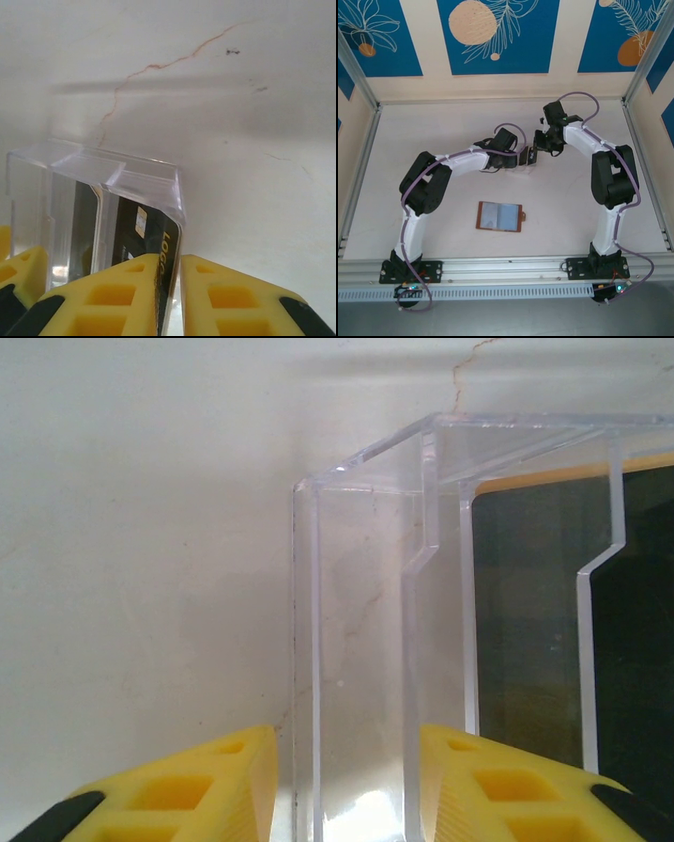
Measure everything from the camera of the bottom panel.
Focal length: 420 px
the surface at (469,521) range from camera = 12 cm.
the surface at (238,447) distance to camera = 11 cm.
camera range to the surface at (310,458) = 11 cm.
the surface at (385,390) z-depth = 12 cm.
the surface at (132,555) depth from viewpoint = 10 cm.
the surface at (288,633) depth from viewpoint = 11 cm.
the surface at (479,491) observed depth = 12 cm.
